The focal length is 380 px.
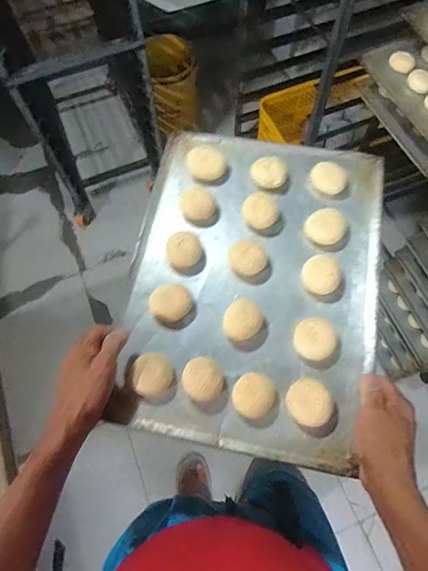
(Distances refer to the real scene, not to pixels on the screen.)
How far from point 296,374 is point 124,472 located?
945mm

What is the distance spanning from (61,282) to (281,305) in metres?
1.255

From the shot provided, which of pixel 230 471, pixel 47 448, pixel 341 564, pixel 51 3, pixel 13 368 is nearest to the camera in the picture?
pixel 47 448

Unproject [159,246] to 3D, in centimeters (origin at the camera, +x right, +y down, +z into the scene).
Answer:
(-7.9, -5.6, 54.0)

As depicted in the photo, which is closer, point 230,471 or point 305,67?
point 230,471

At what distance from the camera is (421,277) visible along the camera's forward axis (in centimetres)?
106.3

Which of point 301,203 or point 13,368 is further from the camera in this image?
point 13,368

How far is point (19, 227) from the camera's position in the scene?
1677mm

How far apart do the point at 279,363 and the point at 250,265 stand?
0.132m

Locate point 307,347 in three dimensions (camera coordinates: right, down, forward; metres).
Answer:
(0.114, 0.076, 0.457)

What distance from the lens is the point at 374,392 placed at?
414mm

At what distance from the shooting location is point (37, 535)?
0.378 meters

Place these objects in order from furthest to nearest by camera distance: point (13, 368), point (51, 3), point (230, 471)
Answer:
point (51, 3) → point (13, 368) → point (230, 471)

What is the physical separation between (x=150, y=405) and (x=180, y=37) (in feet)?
5.302

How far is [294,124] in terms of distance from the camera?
161.5 centimetres

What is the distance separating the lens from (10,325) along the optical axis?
148.3 cm

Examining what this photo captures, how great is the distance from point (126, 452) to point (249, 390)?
3.042 feet

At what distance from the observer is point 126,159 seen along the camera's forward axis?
1789 mm

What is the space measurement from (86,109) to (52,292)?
3.187 ft

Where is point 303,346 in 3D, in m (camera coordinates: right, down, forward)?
(0.110, 0.074, 0.461)

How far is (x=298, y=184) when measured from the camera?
0.569m

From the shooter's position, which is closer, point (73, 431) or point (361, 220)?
point (73, 431)

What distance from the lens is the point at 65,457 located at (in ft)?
1.325
